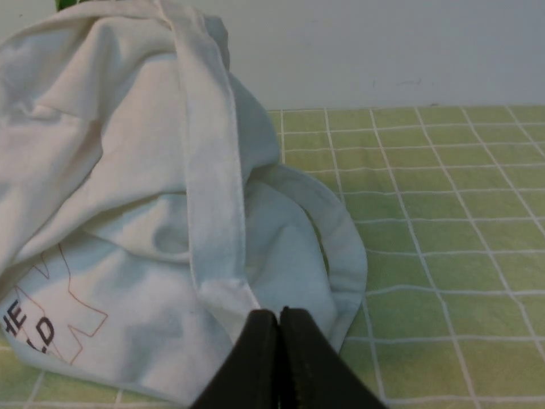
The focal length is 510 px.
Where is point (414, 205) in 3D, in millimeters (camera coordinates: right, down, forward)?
(118, 1, 432)

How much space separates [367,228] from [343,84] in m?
0.21

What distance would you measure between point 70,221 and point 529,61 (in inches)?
19.39

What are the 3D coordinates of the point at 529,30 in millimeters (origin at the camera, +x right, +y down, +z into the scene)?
(255, -172, 522)

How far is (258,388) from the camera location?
81mm

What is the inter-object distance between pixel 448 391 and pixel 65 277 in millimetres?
216

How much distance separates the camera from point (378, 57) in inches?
21.32

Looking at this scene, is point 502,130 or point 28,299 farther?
point 502,130

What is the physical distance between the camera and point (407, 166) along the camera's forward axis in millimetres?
484

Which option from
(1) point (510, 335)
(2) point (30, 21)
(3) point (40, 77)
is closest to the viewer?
(3) point (40, 77)

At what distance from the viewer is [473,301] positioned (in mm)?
343

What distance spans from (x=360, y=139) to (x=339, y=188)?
93 millimetres

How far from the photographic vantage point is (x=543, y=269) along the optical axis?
0.37 meters

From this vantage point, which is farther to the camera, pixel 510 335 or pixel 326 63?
pixel 326 63

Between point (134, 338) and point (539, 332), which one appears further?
point (539, 332)

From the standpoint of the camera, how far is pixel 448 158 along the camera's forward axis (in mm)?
493

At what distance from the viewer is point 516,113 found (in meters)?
0.56

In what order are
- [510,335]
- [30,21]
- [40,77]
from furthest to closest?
[30,21], [510,335], [40,77]

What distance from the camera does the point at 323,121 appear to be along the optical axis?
1.856ft

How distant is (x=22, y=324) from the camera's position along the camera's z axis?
10.58 inches

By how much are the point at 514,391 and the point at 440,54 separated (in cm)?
36.2

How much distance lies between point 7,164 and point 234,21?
33.2 cm

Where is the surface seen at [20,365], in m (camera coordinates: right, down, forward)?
(-0.155, 0.099, 0.312)
